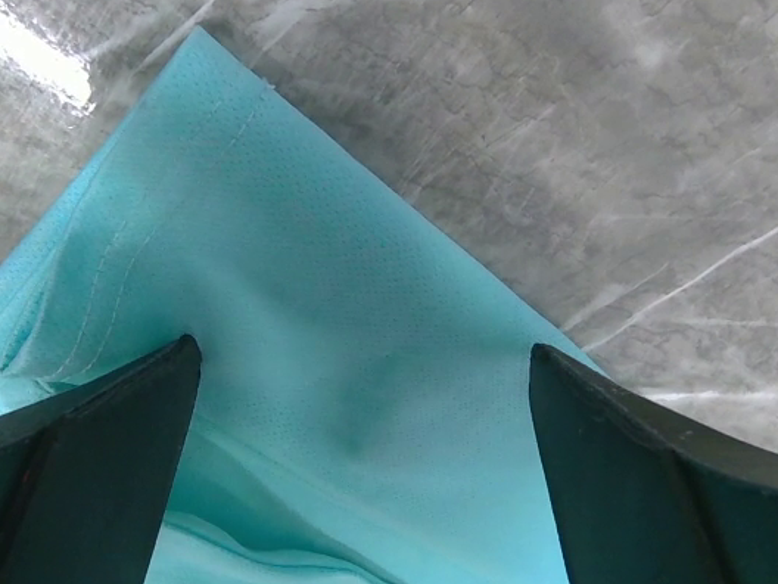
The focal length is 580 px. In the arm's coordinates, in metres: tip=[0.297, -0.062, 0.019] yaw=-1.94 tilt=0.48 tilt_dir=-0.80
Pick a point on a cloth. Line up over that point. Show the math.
Cloth: at (361, 487)
Where the gripper would land: (355, 335)
Offset right in the image ~ 0.001 m
Offset up in the image ~ -0.055 m
Image right, in the arm's axes = (cos(yaw), sin(yaw)) = (cos(-1.94), sin(-1.94)) = (-0.361, -0.933)
Image up, in the arm's axes = (-sin(yaw), cos(yaw)) = (0.933, -0.361)
Move = offset right * image right + offset up * image up = 0.001 * (-0.361, -0.933) + (-0.055) * (0.933, -0.361) = (-0.052, 0.019) m
New position = tip + move = (0.297, -0.062) + (-0.052, 0.019) = (0.245, -0.043) m
Distance to move = sqrt((-0.052)**2 + 0.019**2) = 0.055 m
Lined up to begin with (within 0.02 m)? 0.055 >= 0.02, so no
